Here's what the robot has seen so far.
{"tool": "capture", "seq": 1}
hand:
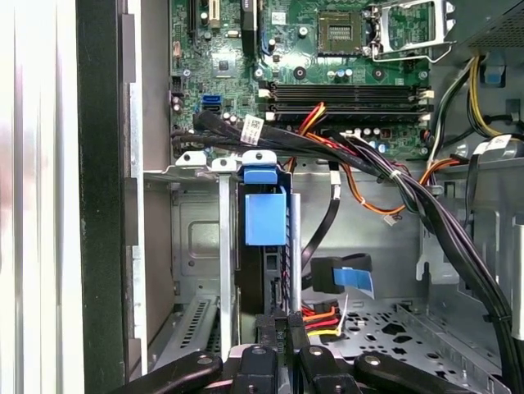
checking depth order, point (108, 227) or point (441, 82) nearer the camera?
point (108, 227)

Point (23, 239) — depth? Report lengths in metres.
0.315 m

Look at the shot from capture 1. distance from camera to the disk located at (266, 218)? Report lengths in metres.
0.165 m

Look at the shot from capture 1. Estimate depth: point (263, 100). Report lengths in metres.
0.301 m

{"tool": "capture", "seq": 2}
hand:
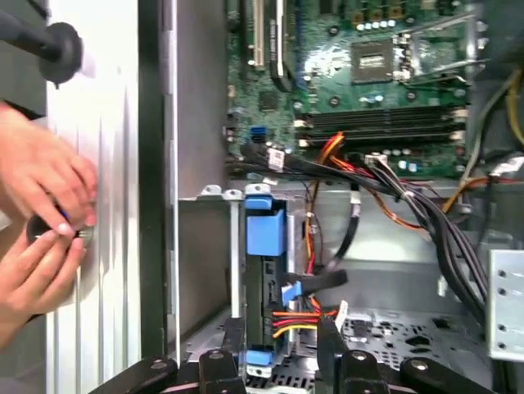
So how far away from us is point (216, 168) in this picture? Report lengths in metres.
0.345 m

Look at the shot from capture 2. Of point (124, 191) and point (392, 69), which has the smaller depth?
point (392, 69)

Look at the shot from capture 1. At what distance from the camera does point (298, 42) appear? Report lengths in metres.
0.303 m

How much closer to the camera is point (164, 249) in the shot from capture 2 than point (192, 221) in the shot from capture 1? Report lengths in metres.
0.093 m

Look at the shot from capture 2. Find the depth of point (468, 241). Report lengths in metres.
0.242 m

